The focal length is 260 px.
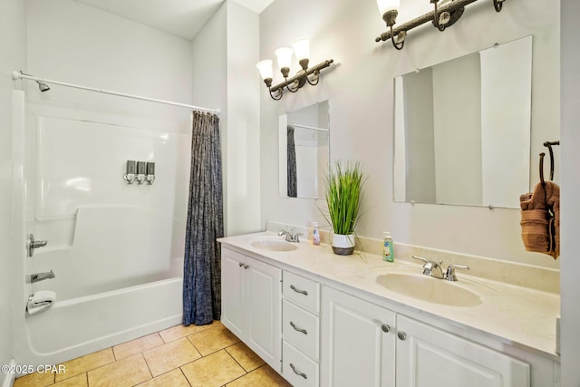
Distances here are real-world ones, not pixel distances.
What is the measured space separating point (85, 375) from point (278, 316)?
135 centimetres

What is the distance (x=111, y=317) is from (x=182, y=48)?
111 inches

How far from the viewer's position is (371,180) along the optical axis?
1636mm

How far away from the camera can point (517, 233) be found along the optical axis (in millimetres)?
1099

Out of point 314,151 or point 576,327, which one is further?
point 314,151

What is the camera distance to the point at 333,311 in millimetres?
1229

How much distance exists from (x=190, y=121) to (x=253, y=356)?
2472 mm

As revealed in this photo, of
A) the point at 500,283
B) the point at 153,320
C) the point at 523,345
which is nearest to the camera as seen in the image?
the point at 523,345

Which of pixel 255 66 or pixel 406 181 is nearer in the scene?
pixel 406 181

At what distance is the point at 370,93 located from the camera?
5.39ft

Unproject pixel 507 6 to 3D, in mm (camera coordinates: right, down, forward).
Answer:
(932, -802, 1120)

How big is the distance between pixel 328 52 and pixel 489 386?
2.00 metres

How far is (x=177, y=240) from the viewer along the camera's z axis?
286 centimetres

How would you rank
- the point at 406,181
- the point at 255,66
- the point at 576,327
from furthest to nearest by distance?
the point at 255,66
the point at 406,181
the point at 576,327

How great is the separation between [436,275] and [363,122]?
0.98 m

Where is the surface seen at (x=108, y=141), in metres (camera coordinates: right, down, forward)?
(-1.73, -0.49, 2.48)

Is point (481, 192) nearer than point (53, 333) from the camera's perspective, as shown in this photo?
Yes

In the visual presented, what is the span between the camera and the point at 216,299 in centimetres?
240

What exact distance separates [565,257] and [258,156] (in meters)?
2.27

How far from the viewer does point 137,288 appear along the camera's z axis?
2.17m

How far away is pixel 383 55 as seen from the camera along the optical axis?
1568 mm

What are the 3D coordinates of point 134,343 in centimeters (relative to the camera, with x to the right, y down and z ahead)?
(-123, 119, 206)

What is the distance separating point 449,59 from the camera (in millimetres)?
1301
